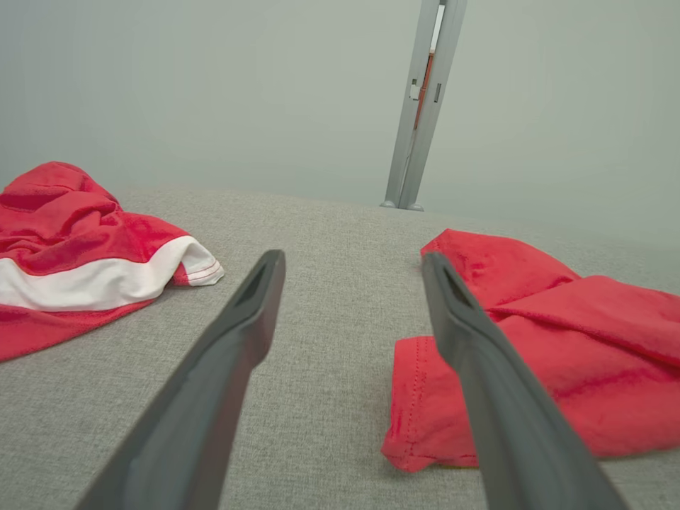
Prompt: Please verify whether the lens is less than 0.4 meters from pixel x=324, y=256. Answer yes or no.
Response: Yes.

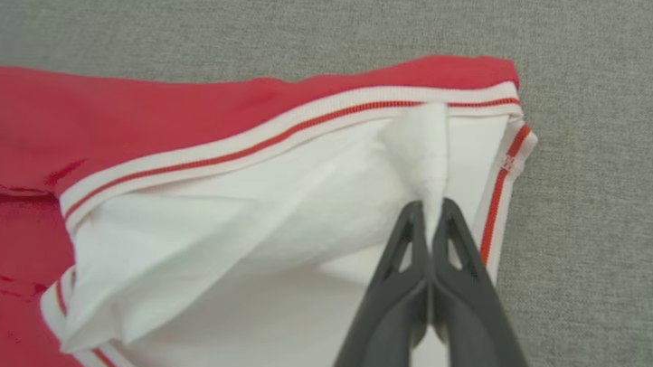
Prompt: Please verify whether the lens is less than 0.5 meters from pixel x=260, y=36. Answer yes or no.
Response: Yes.

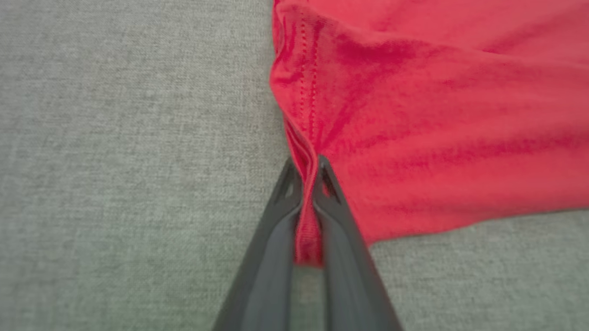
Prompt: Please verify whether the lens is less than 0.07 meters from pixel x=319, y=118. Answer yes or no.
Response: No.

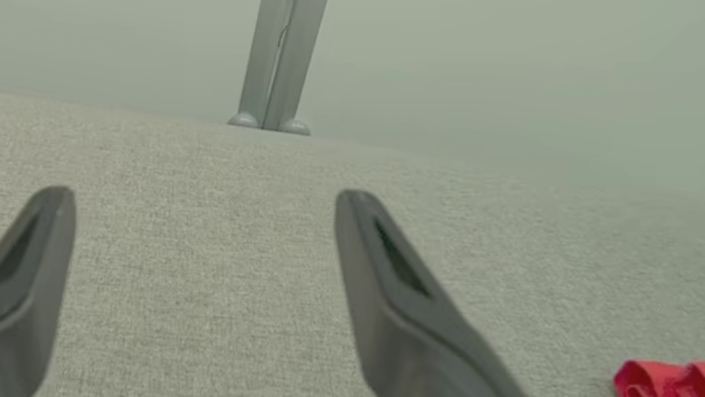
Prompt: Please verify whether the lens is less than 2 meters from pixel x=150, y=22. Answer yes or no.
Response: Yes.

